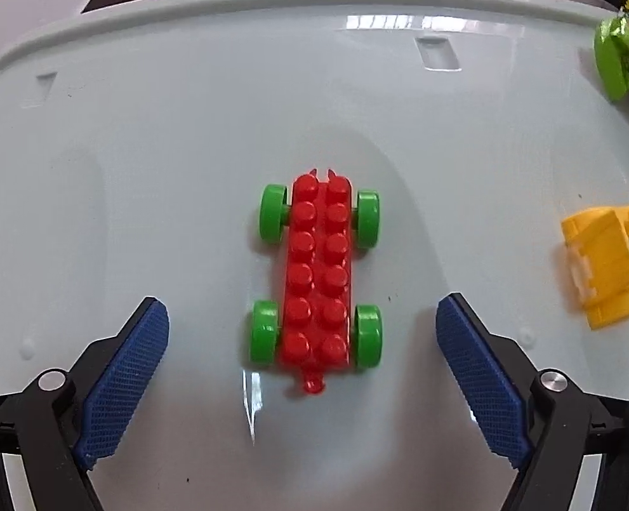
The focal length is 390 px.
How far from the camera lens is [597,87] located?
17.0 cm

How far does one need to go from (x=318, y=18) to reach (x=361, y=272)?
15.0 centimetres

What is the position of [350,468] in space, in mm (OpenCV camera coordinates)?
(11, 61, 100)

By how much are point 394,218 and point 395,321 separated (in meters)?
0.037

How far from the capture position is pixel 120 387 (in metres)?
0.081

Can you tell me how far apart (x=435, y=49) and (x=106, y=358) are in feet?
0.652

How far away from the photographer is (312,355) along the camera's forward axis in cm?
10.2

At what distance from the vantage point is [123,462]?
99mm

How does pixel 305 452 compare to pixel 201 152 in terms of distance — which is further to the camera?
pixel 201 152

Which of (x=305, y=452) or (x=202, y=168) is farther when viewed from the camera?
(x=202, y=168)

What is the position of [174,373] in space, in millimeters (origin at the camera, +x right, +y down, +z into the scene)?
(-43, 38, 112)

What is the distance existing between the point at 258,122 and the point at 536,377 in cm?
13.8

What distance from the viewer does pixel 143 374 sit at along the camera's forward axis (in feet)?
0.310

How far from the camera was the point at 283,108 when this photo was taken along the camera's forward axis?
0.159 m

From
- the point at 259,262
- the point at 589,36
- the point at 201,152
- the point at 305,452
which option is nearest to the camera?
the point at 305,452

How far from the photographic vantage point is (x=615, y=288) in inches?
3.93

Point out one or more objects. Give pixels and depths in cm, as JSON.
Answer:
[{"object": "red wheeled block", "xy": [318, 281], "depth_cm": 11.0}]

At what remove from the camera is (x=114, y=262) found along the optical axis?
0.128 meters
